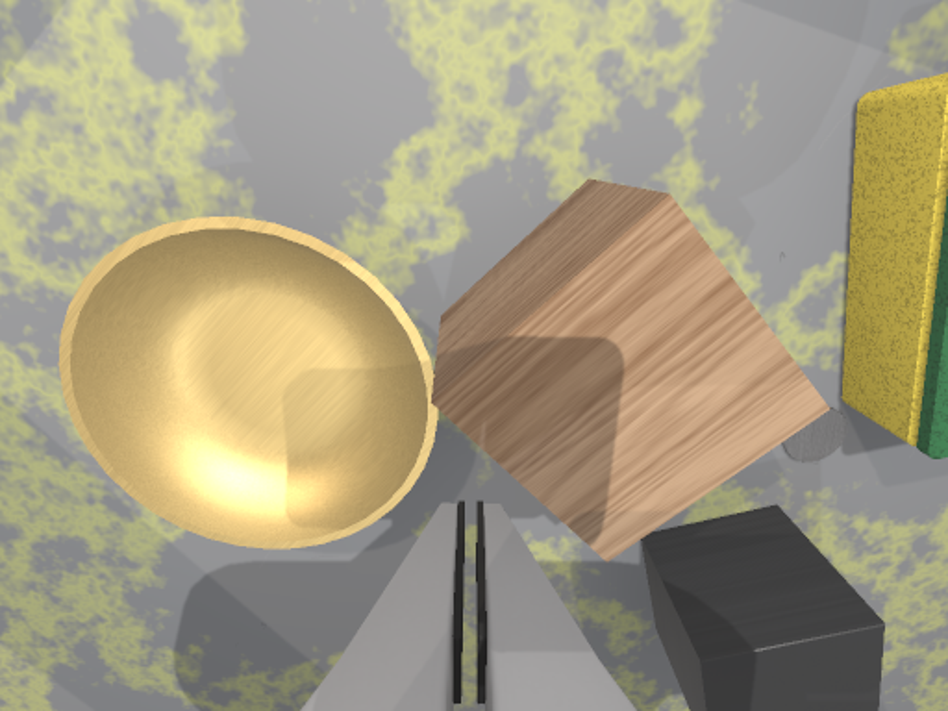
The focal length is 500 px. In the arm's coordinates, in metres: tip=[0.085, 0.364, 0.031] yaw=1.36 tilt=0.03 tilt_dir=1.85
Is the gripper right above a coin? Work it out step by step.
Coin: pixel (817, 437)
Spot straight below the gripper: (465, 366)
Error right in the image ≈ 0.130 m
Error up in the image ≈ -0.027 m
Image right, in the arm's axes = (cos(yaw), sin(yaw)) = (cos(1.36), sin(1.36)) = (0.209, 0.978)
Image up, in the arm's axes = (-sin(yaw), cos(yaw)) = (-0.978, 0.209)
Move = error right × image right + error up × image up = 0.130 × (0.209, 0.978) + (-0.027) × (-0.978, 0.209) = (0.054, 0.121) m
Goal = tip + move = (0.085, 0.364) + (0.054, 0.121) = (0.139, 0.485) m
Distance to move = √(0.054² + 0.121²) = 0.133 m
Lined up (within 0.02 m)? 0.133 ≥ 0.02, so no
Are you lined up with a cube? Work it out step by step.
Cube: pixel (617, 367)
Spot straight below the gripper: (465, 366)
Error right in the image ≈ 0.031 m
Error up in the image ≈ 0.026 m
Image right, in the arm's axes = (cos(yaw), sin(yaw)) = (cos(1.36), sin(1.36)) = (0.209, 0.978)
Image up, in the arm's axes = (-sin(yaw), cos(yaw)) = (-0.978, 0.209)
Move = error right × image right + error up × image up = 0.031 × (0.209, 0.978) + 0.026 × (-0.978, 0.209) = (-0.019, 0.036) m
Goal = tip + move = (0.085, 0.364) + (-0.019, 0.036) = (0.066, 0.400) m
Distance to move = √((-0.019)² + 0.036²) = 0.041 m
Lined up (within 0.02 m)? 0.041 ≥ 0.02, so no
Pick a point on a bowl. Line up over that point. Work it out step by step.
Bowl: pixel (249, 382)
Spot straight below the gripper: (465, 366)
Error right in the image ≈ -0.072 m
Error up in the image ≈ -0.004 m
Image right, in the arm's axes = (cos(yaw), sin(yaw)) = (cos(1.36), sin(1.36)) = (0.209, 0.978)
Image up, in the arm's axes = (-sin(yaw), cos(yaw)) = (-0.978, 0.209)
Move = error right × image right + error up × image up = -0.072 × (0.209, 0.978) + (-0.004) × (-0.978, 0.209) = (-0.011, -0.071) m
Goal = tip + move = (0.085, 0.364) + (-0.011, -0.071) = (0.074, 0.293) m
Distance to move = √((-0.011)² + (-0.071)²) = 0.072 m
Lined up already (within 0.02 m)? 0.072 ≥ 0.02, so no
